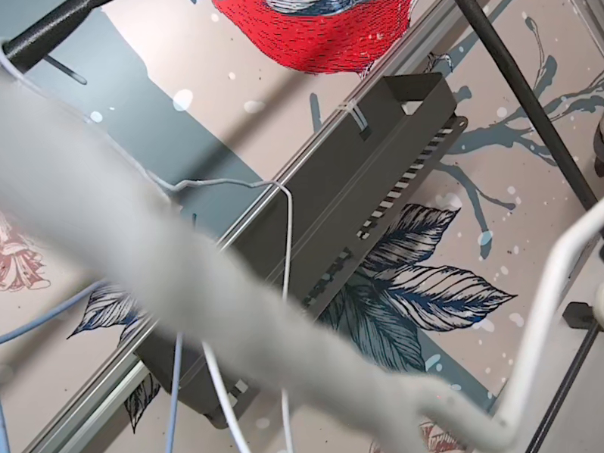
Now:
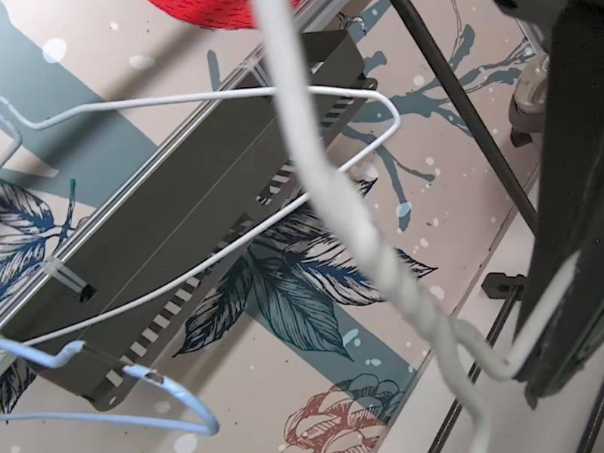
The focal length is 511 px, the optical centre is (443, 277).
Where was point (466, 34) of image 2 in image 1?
[549, 64]
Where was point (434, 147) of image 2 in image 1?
[516, 176]
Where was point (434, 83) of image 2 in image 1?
[517, 113]
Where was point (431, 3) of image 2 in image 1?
[515, 36]
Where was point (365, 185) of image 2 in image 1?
[448, 217]
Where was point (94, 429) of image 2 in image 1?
[203, 443]
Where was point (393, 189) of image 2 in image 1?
[476, 219]
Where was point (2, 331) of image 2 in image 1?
[136, 352]
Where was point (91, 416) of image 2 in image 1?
[203, 432]
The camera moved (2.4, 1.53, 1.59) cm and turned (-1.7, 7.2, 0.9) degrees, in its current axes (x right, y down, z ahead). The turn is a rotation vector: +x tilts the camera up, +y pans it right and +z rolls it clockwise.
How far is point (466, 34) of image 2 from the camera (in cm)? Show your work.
Match in image 1: (549, 64)
Lens distortion: small, but non-square pixels can throw off triangulation
Estimated depth ≈ 83.1 cm
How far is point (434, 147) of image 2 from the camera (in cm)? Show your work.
Match in image 1: (516, 176)
Lens distortion: small, but non-square pixels can throw off triangulation
Estimated depth ≈ 80.7 cm
